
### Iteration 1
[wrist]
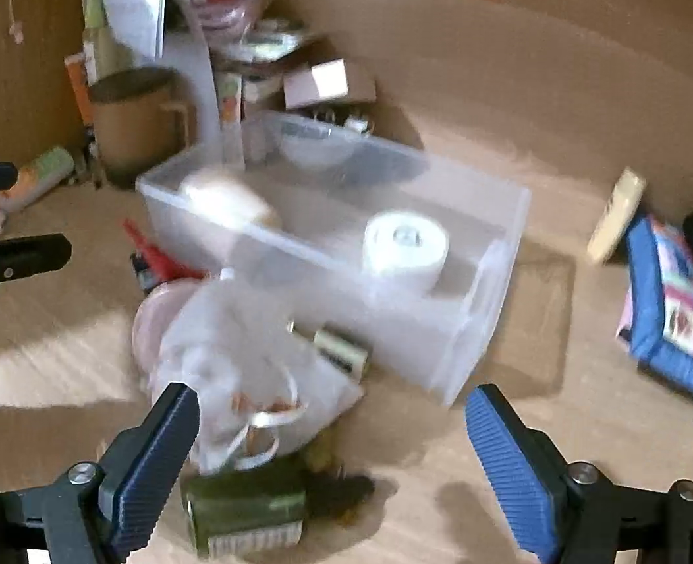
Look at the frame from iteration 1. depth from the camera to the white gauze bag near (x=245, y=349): 7.3 inches

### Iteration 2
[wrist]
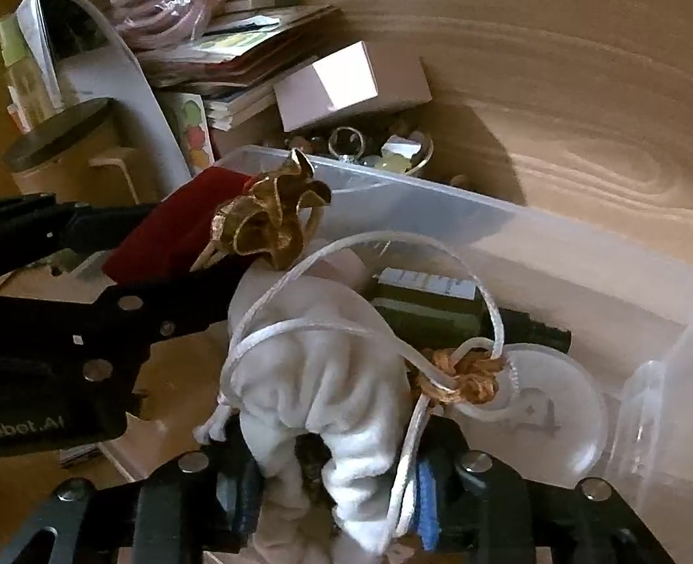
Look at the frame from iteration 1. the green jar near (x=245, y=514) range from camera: 5.7 inches

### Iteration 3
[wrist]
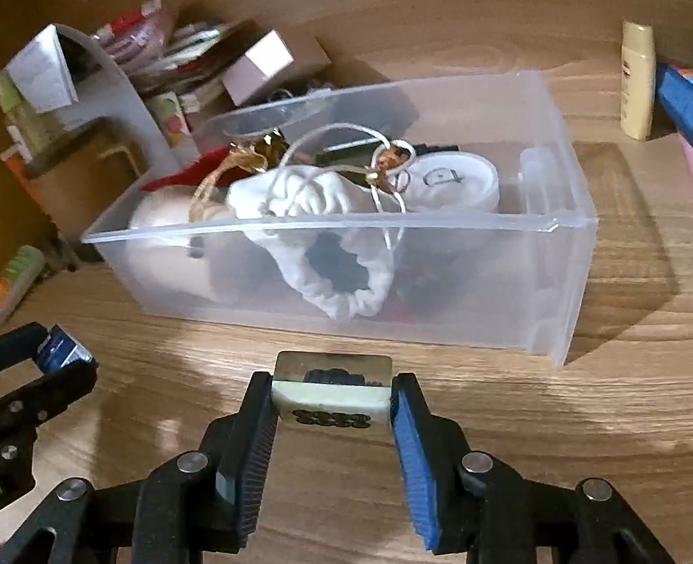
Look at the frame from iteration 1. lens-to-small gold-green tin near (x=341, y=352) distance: 9.4 inches
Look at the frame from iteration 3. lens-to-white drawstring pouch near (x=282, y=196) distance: 7.0 inches
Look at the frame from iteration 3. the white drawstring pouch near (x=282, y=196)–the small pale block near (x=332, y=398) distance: 4.0 inches
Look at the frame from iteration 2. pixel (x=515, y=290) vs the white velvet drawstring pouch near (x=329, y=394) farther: Pixel (x=515, y=290)
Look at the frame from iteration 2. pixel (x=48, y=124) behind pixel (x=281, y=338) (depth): 5.9 inches
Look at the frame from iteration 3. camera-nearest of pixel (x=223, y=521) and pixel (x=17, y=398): Pixel (x=223, y=521)
